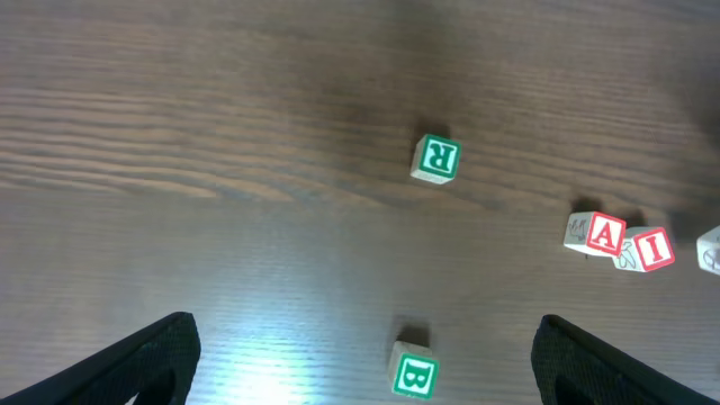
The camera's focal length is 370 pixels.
Input: How much more forward travel do the fingers need to be level with the number block at (596, 230)? Report lengths in metres. Tell me briefly.
Output: 0.180m forward.
Input: The number block at (596, 230) sideways from the fingers: how far? Report lengths in metres. Tell me briefly.
Output: Something like 0.187m right.
